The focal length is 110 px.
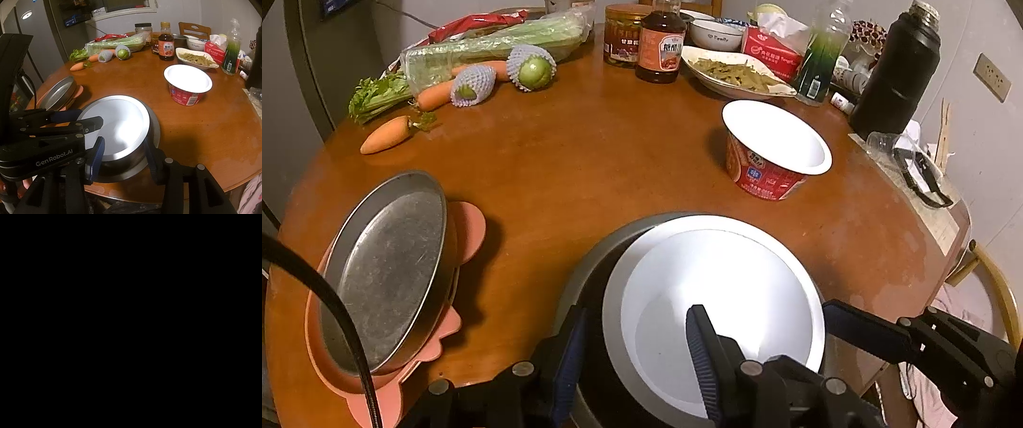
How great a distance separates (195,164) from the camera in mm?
135

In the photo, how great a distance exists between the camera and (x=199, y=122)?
18.6 centimetres

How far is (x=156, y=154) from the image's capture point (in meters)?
0.086

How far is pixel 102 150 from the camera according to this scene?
10.4cm

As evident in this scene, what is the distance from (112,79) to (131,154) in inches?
10.39

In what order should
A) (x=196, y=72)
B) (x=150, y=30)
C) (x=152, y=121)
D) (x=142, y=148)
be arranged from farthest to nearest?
(x=150, y=30) > (x=196, y=72) > (x=152, y=121) > (x=142, y=148)

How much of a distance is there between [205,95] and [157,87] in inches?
5.13

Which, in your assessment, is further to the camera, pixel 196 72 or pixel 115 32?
pixel 115 32

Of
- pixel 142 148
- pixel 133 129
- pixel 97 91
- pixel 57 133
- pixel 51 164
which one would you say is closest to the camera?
pixel 51 164

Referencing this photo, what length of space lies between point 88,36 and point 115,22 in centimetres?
42.0

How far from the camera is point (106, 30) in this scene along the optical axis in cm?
117.2

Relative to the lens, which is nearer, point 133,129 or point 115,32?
point 133,129

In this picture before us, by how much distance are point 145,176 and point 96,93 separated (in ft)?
0.780

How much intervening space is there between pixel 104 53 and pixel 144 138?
0.409 meters

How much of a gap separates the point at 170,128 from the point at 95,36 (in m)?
1.540

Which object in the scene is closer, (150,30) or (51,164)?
(51,164)

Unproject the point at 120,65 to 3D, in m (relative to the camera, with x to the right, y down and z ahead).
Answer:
(-0.040, -0.160, 0.400)

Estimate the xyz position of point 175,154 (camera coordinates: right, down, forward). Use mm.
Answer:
(72, 75, 153)

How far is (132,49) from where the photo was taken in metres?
0.459

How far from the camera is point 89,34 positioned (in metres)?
1.187

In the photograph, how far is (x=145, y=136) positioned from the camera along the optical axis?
12.3 cm

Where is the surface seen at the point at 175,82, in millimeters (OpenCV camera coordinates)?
(84, -46, 196)

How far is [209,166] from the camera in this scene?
125mm
